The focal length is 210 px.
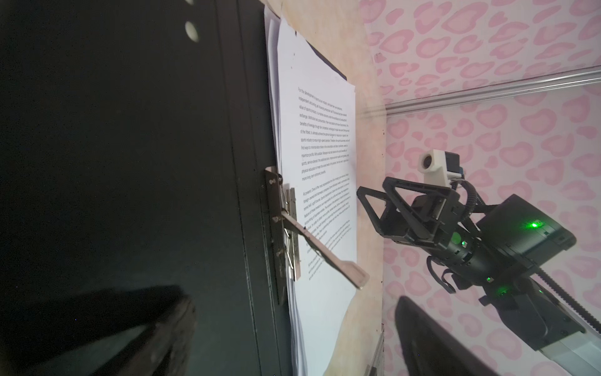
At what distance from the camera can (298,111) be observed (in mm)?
185

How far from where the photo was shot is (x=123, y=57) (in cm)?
7.5

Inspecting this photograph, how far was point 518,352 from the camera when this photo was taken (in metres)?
0.58

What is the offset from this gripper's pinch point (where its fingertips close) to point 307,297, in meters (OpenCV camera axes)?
(0.015, 0.047, 0.106)

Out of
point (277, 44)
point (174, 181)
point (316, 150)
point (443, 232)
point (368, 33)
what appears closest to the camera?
point (174, 181)

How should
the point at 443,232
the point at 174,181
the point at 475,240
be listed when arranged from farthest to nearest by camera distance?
the point at 475,240 > the point at 443,232 > the point at 174,181

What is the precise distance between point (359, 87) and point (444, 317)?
71.2cm

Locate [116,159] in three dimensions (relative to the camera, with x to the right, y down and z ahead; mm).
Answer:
(-61, -9, 73)

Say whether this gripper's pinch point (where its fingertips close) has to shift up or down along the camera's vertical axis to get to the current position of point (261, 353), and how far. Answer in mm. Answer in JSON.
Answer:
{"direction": "down", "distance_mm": 53}

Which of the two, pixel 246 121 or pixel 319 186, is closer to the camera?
pixel 246 121

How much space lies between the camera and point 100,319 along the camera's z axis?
2.70 inches

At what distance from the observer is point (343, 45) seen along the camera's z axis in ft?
1.02

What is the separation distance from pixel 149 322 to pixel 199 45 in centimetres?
11.6

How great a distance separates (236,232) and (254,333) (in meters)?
0.07

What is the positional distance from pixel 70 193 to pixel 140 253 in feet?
0.09

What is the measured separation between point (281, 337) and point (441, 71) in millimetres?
754

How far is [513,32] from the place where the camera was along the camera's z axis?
47.6 cm

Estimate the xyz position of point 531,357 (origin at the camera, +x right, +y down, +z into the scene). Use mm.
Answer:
(645, 427, 566)

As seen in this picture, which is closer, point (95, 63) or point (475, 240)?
point (95, 63)

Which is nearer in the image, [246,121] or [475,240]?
[246,121]

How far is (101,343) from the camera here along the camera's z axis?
0.07m

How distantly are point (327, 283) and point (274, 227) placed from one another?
0.452 ft

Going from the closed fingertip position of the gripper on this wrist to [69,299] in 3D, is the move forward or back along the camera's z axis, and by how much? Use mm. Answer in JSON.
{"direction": "back", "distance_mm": 31}

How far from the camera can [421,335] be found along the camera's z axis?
0.251ft

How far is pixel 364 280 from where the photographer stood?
4.66 inches

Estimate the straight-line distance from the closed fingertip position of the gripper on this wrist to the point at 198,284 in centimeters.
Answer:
4.5

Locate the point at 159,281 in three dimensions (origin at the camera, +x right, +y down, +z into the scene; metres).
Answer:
(-0.054, 0.035, 0.085)
